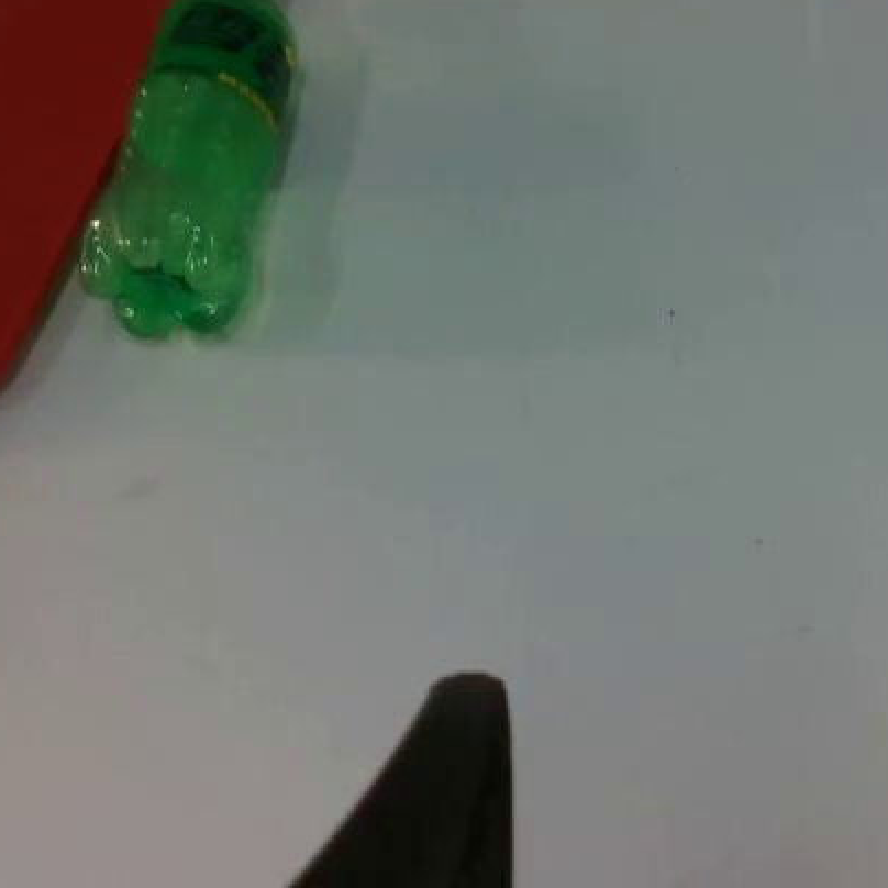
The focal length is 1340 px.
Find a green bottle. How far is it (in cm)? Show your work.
Pixel: (176, 223)
Edges: (131, 114), (282, 151)
Span in pixels = sqrt((282 - 131)^2 + (151 - 114)^2) = 155 px
Real span ≈ 6.2 cm
Distance = focal length * real span / span in pixels = 1340 * 6.2 / 155 = 53.6 cm
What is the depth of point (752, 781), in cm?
40.7
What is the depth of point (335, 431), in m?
0.502
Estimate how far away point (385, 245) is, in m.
0.567
